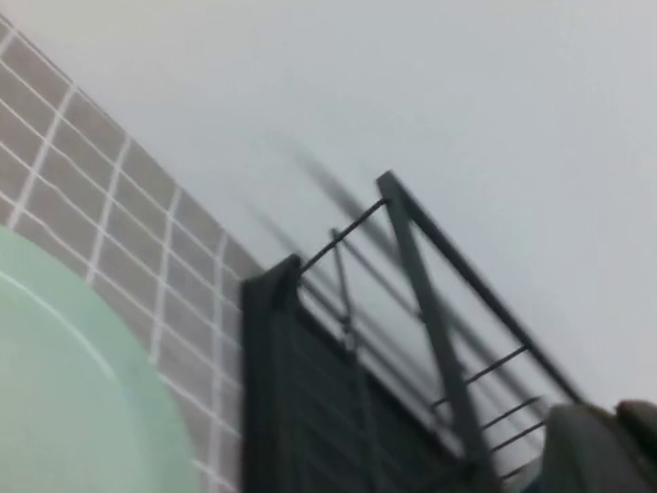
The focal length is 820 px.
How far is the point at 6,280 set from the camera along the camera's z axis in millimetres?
367

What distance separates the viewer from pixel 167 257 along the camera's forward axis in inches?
20.36

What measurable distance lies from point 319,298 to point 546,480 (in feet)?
1.655

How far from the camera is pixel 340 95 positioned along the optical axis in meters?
0.547

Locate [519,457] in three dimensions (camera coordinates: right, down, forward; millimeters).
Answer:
(162, 180, 711)

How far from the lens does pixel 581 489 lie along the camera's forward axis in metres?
0.090

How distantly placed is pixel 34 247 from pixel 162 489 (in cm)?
13.4

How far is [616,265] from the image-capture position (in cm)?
61.2

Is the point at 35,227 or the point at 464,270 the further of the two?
the point at 464,270

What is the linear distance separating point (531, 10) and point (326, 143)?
154 millimetres

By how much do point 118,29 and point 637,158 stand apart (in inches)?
13.94

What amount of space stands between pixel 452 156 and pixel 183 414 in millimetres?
262

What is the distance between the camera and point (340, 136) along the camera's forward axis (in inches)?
22.16

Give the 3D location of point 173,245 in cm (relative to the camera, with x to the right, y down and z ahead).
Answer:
(-10.2, -0.1, 53.5)

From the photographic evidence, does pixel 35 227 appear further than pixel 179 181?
No

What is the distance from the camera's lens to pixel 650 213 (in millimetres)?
589

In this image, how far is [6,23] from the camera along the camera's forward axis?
0.529 metres

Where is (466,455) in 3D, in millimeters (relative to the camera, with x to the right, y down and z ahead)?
(57, 86, 341)

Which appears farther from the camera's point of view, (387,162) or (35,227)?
(387,162)

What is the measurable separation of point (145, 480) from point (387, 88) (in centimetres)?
30.0

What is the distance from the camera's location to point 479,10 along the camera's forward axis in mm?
515
